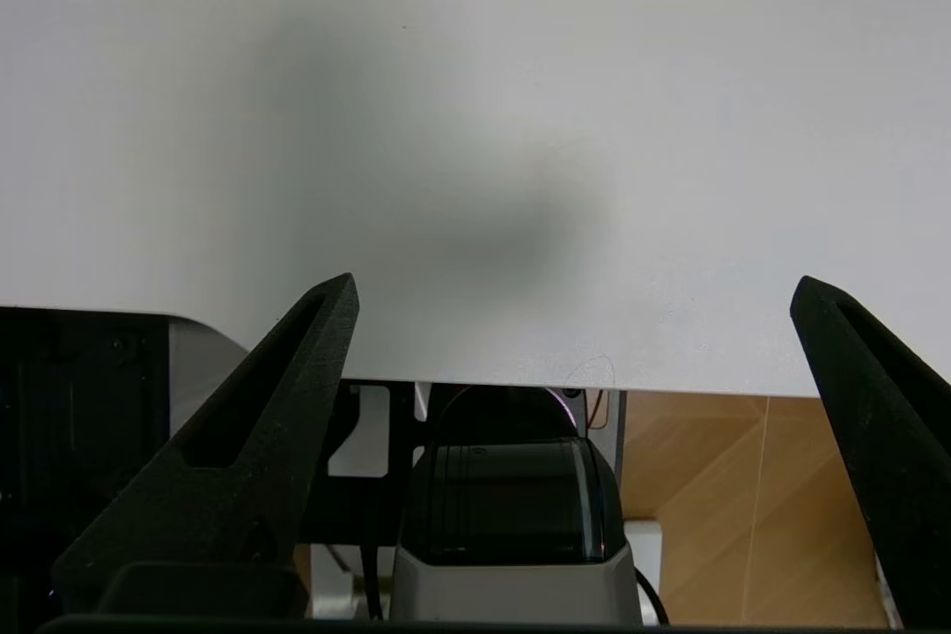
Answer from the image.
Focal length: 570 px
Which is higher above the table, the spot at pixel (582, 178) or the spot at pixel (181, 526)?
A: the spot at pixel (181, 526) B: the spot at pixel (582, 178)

A

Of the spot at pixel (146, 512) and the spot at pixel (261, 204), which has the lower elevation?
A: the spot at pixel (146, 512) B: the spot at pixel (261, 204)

B

